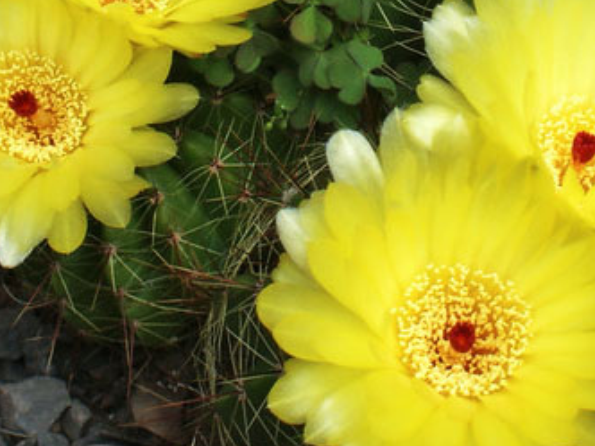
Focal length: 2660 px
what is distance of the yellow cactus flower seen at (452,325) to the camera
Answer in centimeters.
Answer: 37.8 centimeters
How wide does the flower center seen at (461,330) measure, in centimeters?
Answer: 1.9 centimeters
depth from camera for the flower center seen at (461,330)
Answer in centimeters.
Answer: 37.5 centimeters
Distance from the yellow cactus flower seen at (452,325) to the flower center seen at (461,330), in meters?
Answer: 0.004 meters
